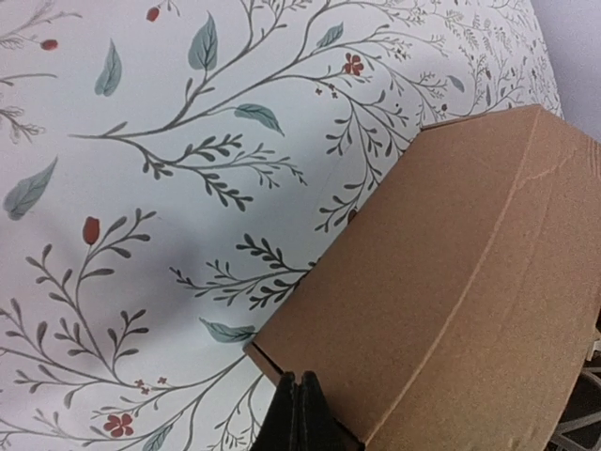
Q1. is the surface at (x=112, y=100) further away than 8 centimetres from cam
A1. yes

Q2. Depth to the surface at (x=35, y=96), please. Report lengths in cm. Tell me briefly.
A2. About 9.5 centimetres from the camera.

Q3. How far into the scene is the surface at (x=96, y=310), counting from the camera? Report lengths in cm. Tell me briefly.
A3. It's 11.5 centimetres away.

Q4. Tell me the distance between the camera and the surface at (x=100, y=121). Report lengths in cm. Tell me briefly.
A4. 11.2 centimetres or so.

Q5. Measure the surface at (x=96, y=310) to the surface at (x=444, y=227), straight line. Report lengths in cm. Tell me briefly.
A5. Roughly 14.8 centimetres.

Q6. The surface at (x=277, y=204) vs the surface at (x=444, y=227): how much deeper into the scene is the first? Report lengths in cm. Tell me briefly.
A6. Looks like 3.9 centimetres.

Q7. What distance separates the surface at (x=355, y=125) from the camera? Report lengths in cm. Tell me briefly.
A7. 17.6 centimetres or so.

